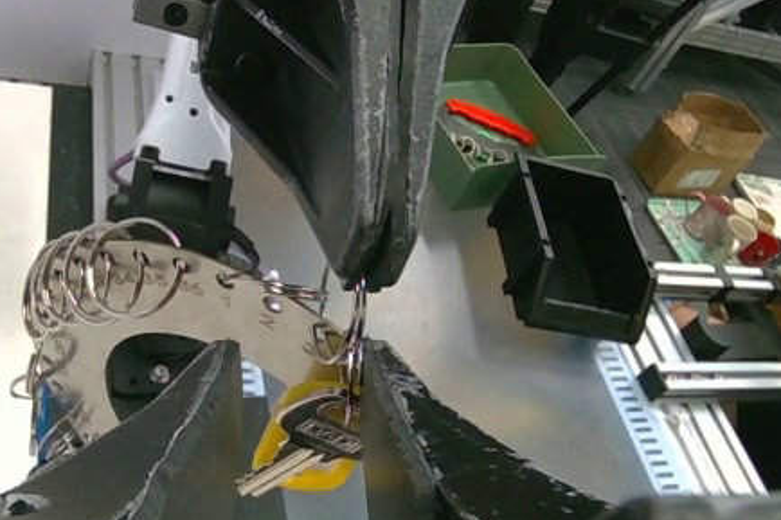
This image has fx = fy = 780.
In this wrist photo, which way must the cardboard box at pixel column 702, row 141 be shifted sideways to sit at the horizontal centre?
Left.
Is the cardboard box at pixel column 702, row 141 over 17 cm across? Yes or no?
Yes.
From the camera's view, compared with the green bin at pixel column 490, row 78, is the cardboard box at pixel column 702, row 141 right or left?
Right.
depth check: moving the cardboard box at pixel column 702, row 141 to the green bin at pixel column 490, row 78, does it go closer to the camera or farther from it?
Closer.
